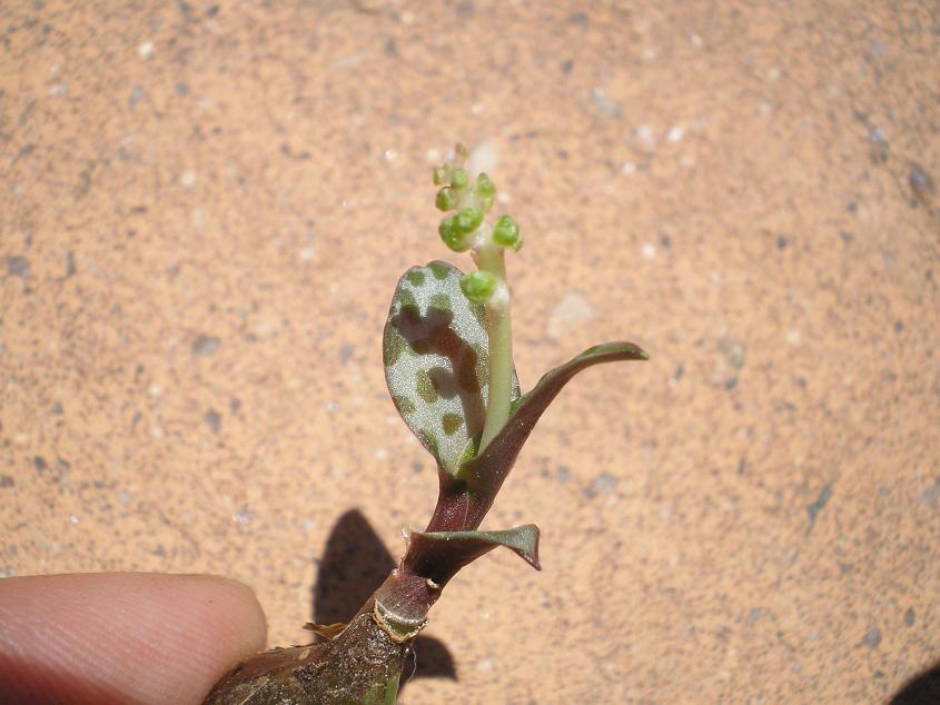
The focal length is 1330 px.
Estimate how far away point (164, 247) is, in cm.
16.9
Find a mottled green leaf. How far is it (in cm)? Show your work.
Location: (438, 361)
Endpoints: (427, 266), (452, 473)
Size in the image = √((452 − 427)² + (473 − 266)²) = 209 px
Actual size ≈ 2.1 cm
Distance from the camera = focal length × actual size / size in the image = 1330 × 2.1 / 209 = 13.4 cm
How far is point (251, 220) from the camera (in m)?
0.169
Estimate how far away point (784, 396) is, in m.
0.171
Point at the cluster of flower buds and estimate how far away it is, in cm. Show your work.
Location: (473, 224)
Endpoints: (457, 145), (492, 298)
Size in the image = √((492 − 457)² + (298 − 145)²) = 157 px
Actual size ≈ 1.4 cm
Distance from the camera = focal length × actual size / size in the image = 1330 × 1.4 / 157 = 11.9 cm
